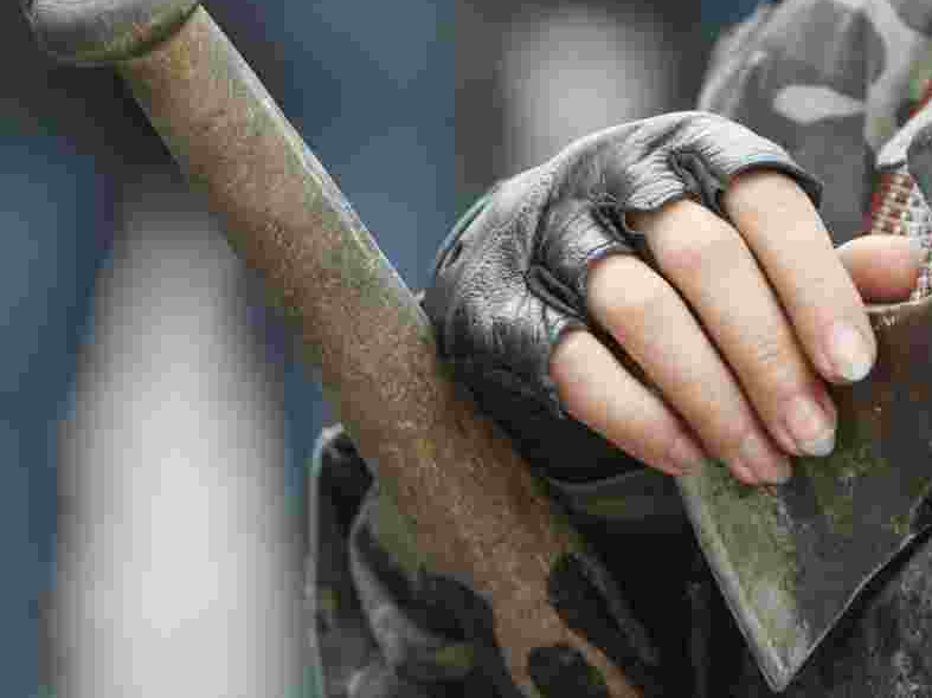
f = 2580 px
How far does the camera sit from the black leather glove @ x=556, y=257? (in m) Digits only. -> 0.675
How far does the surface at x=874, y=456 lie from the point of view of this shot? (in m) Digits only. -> 0.664
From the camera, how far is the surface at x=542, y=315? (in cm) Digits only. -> 67.0
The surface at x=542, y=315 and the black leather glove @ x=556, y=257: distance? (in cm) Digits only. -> 1.6
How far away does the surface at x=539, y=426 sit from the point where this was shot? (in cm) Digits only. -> 71.4
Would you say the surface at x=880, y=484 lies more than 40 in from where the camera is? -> no
